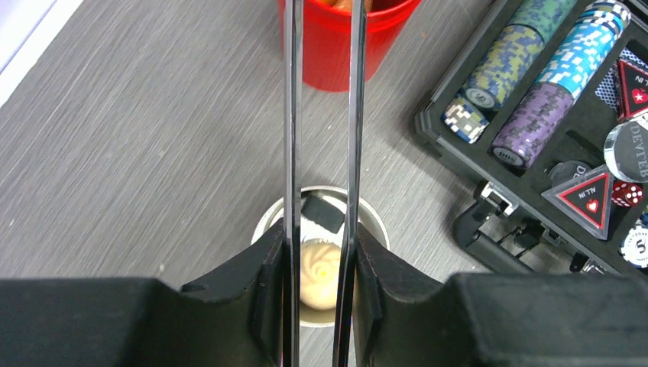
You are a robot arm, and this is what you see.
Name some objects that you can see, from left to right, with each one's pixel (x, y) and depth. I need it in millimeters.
1. beige round object: [320, 259]; 292 mm
2. red cup: [327, 29]; 202 mm
3. poker chip: [460, 115]; 284 mm
4. black poker case: [500, 191]; 297 mm
5. poker chip: [510, 57]; 280 mm
6. poker chip: [522, 138]; 281 mm
7. red triangular plaque: [586, 199]; 304 mm
8. red die: [626, 194]; 302 mm
9. poker chip: [633, 248]; 307 mm

